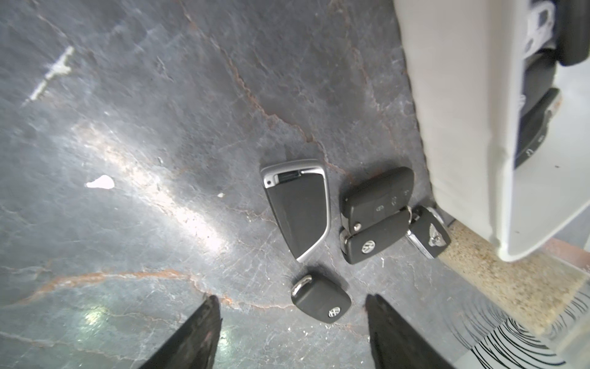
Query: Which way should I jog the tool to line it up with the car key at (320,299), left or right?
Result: Right
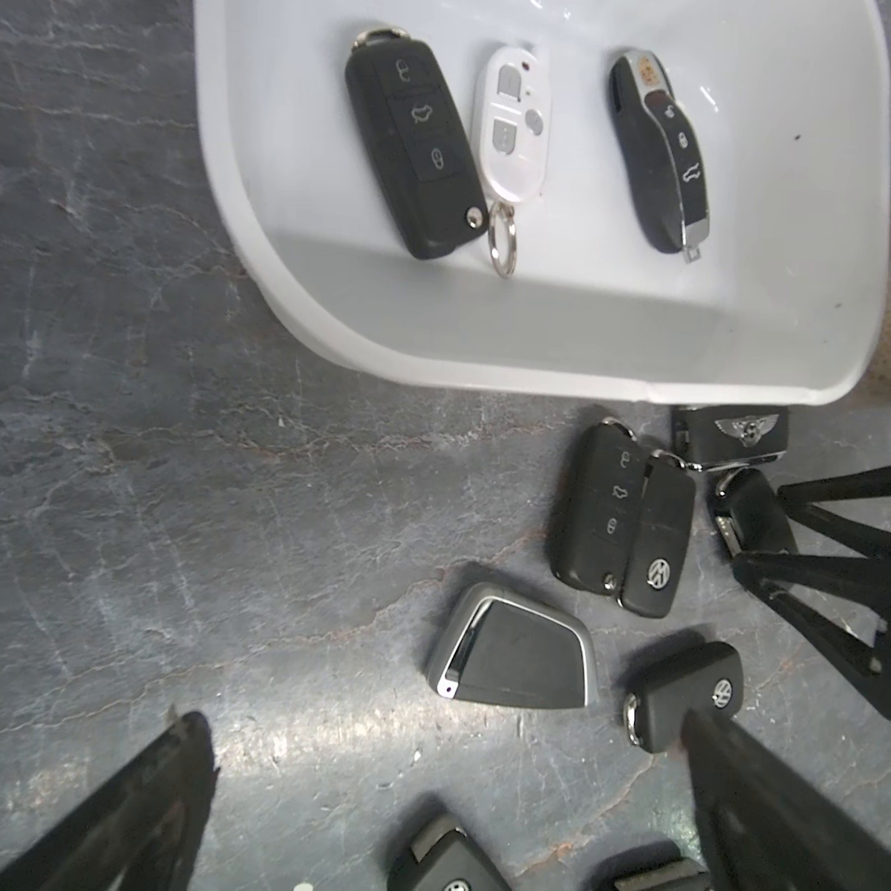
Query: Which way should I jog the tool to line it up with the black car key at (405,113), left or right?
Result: Left
